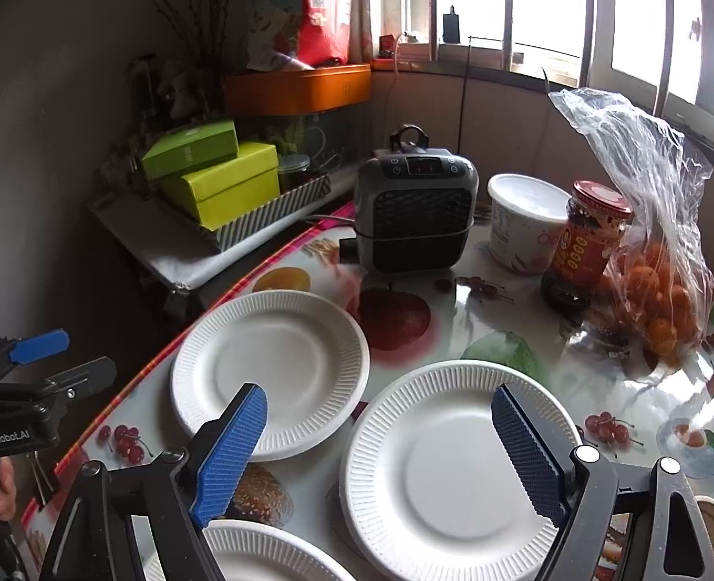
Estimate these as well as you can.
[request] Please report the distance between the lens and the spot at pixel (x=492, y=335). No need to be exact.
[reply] approx. 0.28 m
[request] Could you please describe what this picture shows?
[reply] Gripper jaws with blue pads reach over a table with a fruit-patterned cover, which holds white plates, a dark heater-like appliance, a white tub, a jar and a plastic bag of orange fruit near a window.
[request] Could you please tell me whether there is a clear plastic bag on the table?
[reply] Yes, there is a clear plastic bag on the table.
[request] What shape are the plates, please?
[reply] Round, with ridged rims
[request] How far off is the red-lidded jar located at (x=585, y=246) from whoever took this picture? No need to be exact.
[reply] approx. 0.25 m
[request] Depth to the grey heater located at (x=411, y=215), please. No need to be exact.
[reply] approx. 0.29 m
